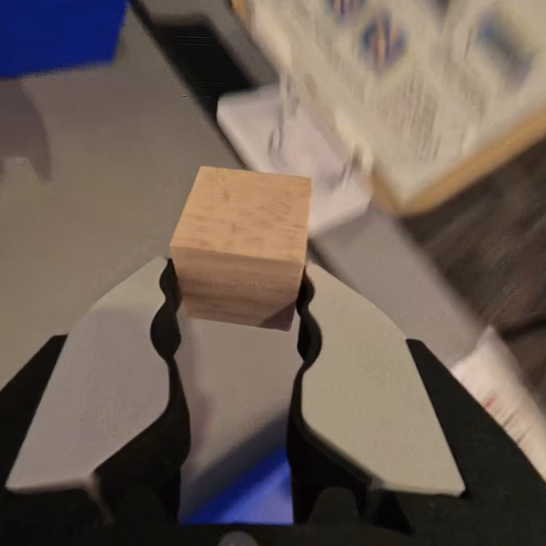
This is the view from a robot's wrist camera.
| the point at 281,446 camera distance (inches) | 14 |
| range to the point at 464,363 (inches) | 21 |
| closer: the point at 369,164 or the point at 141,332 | point at 141,332 |
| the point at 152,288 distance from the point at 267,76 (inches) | 24 |
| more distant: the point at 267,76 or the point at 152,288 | point at 267,76 |
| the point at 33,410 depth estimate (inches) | 3 |
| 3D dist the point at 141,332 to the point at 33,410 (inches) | 1 |
